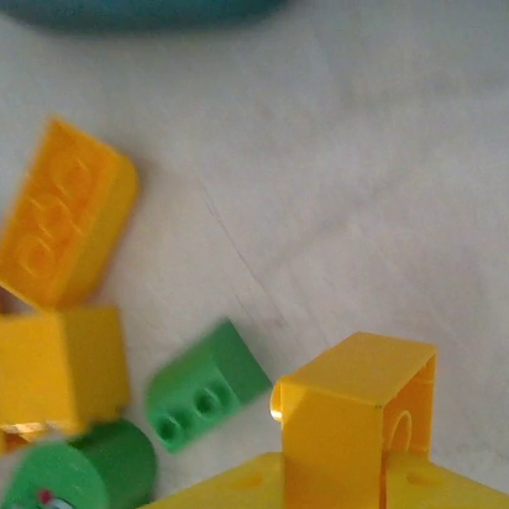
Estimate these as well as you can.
1. In a copy of this image mirrored top-to-bottom, is the green lego at pixel [204, 386] to the left or right of the yellow brick at pixel [64, 225]?
right
2. To avoid crossing, the arm entering from the image's left edge should take which object, the green lego at pixel [204, 386] or the yellow brick at pixel [64, 225]?
the yellow brick
